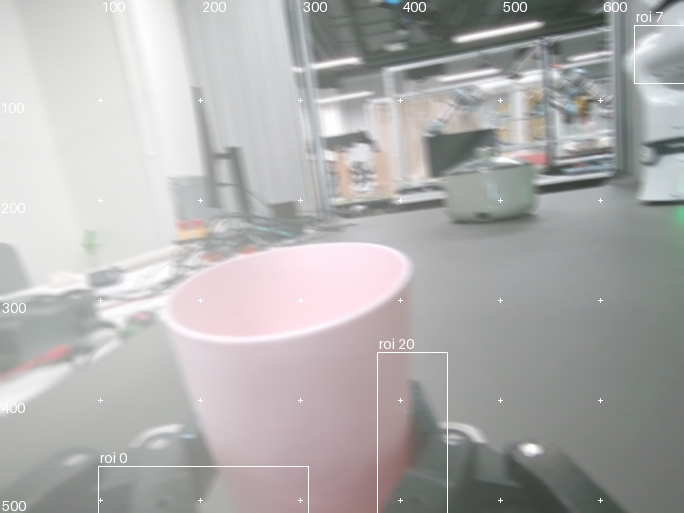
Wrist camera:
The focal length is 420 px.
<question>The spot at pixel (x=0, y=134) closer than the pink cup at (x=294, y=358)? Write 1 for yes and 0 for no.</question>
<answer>0</answer>
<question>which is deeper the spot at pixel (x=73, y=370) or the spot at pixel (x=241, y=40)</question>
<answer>The spot at pixel (x=241, y=40), by depth.</answer>
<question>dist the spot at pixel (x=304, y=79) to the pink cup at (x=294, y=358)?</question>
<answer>The distance is about 1.776 m.</answer>
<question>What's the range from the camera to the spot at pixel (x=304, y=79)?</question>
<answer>Somewhere near 1.681 m.</answer>
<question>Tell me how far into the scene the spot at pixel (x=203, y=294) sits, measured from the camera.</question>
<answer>Around 0.124 m.</answer>
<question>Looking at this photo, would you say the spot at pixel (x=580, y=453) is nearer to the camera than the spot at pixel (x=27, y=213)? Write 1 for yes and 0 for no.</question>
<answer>1</answer>
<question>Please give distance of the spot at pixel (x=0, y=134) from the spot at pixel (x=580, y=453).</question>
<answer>That's roughly 2.976 m.</answer>
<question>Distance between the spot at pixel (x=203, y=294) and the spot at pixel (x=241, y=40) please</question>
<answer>About 3.133 m.</answer>
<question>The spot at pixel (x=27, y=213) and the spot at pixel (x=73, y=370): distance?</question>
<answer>It comes to 2.473 m.</answer>
